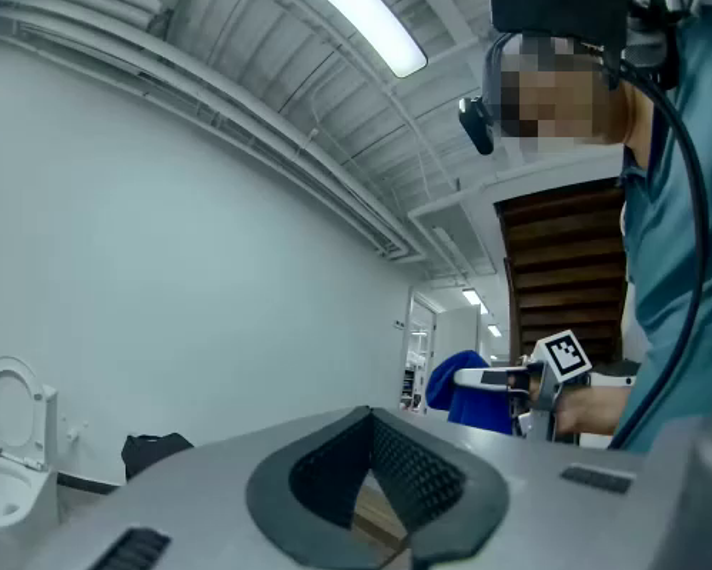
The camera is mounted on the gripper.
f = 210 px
[request] Which of these is closer to the viewer: point (x=196, y=189) or point (x=370, y=427)?
[reply] Point (x=370, y=427).
[request] Depth estimate for point (x=403, y=349), please.
[reply] 2.25 m.
[request] Does point (x=435, y=127) appear deeper in the image than point (x=177, y=233)?
[reply] Yep.
[request] Point (x=435, y=127) to point (x=196, y=189), how far?
[reply] 1.75 m.
[request] Under 2 m from the camera, point (x=210, y=229)?
[reply] Yep.
